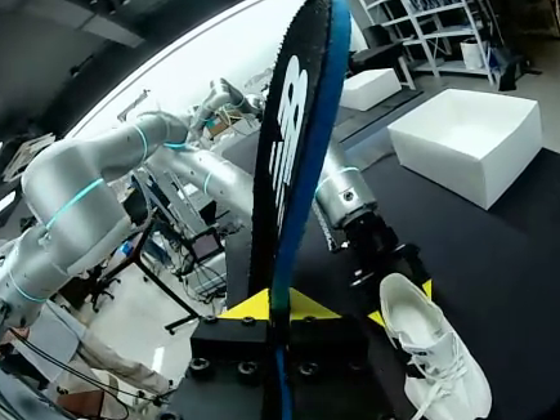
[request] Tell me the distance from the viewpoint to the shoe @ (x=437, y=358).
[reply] 0.28 m.
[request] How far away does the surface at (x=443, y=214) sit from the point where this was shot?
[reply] 0.56 m.
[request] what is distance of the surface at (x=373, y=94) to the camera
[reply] 1.38 m.
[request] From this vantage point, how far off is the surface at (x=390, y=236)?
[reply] 0.44 m.
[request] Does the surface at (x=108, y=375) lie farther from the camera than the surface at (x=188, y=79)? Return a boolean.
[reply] False
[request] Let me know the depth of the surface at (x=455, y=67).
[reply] 2.88 m.
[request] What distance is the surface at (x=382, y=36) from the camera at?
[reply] 3.59 m.
